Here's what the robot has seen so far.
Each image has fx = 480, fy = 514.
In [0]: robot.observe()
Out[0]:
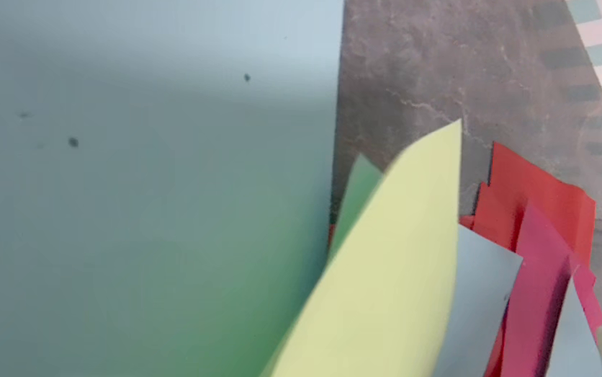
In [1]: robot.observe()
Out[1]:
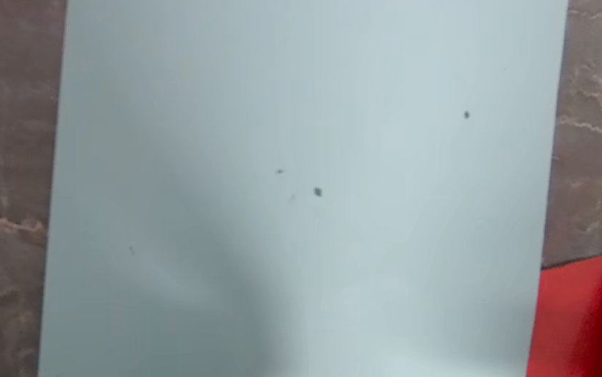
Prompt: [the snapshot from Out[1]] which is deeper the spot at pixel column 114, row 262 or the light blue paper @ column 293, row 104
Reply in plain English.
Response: Probably the light blue paper @ column 293, row 104.

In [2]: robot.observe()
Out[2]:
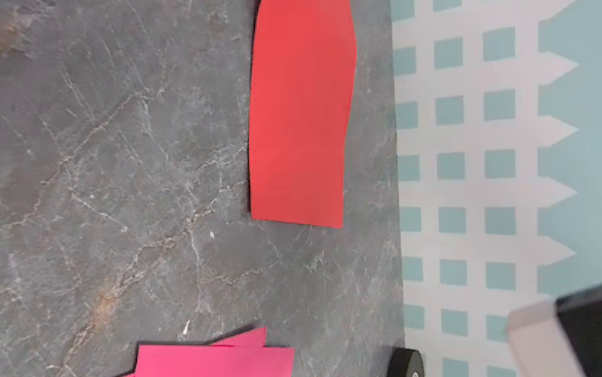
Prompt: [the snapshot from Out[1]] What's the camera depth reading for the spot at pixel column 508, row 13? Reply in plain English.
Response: Roughly 15.7 cm from the viewpoint.

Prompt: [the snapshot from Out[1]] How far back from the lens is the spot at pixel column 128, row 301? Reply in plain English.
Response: That's 9.2 cm.

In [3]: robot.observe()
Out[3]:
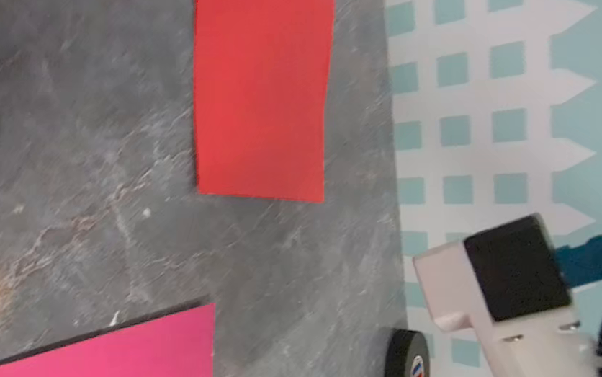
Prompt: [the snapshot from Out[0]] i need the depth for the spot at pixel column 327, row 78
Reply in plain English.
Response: I'd say 16.2 cm.

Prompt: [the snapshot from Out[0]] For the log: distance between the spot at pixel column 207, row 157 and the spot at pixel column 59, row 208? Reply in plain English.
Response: 4.2 cm or so.

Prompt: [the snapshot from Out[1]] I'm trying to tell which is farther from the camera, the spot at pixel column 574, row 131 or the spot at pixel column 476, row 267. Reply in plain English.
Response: The spot at pixel column 574, row 131 is farther.

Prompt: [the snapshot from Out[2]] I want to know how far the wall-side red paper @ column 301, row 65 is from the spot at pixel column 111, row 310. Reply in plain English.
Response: Best guess: 21.5 cm.

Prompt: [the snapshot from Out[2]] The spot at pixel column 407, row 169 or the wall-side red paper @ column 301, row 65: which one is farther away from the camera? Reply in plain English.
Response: The farther one is the spot at pixel column 407, row 169.

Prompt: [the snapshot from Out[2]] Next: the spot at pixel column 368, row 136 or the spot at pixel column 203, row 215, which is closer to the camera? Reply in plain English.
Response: The nearer one is the spot at pixel column 203, row 215.

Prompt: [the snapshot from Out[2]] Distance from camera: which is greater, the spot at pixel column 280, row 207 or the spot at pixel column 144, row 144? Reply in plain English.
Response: The spot at pixel column 280, row 207.

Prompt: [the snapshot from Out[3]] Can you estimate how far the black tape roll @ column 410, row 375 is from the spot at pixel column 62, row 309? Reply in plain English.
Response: It's about 39.4 cm.

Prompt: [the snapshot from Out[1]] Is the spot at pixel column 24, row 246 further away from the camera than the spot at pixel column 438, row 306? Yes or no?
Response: no

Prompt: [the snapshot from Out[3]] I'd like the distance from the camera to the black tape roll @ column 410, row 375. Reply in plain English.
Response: The black tape roll @ column 410, row 375 sits about 48.9 cm away.

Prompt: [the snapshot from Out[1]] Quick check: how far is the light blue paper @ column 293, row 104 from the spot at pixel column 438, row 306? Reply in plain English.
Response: It's about 7.0 cm.

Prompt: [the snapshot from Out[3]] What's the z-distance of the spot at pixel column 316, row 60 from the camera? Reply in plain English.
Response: Roughly 36.4 cm.

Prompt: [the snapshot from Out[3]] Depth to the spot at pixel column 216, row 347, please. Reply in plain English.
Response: Roughly 25.4 cm.

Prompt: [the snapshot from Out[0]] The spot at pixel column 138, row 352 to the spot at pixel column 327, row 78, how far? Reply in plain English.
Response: Roughly 9.9 cm.

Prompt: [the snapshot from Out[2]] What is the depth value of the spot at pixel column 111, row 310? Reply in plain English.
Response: 18.6 cm from the camera.

